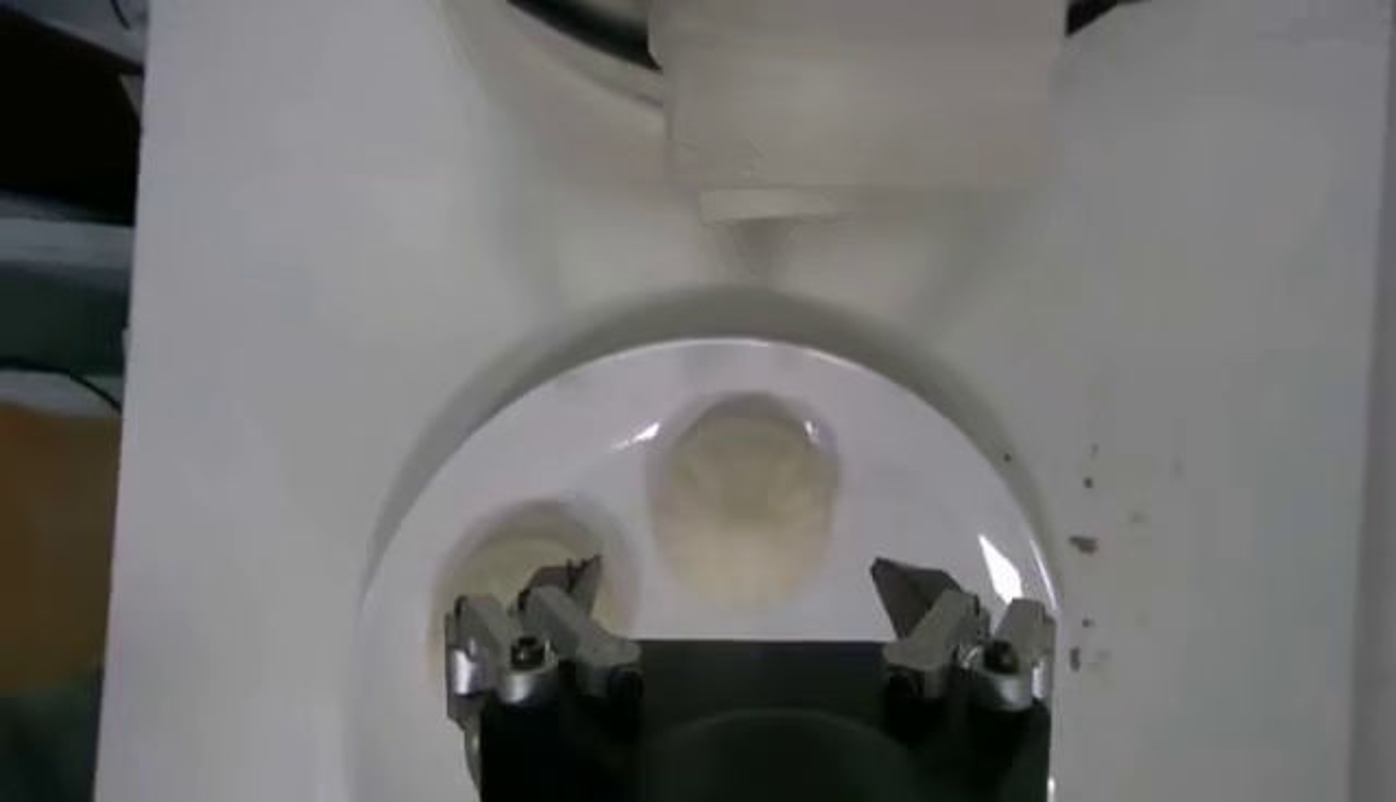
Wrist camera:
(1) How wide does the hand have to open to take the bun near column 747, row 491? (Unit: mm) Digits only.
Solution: 87
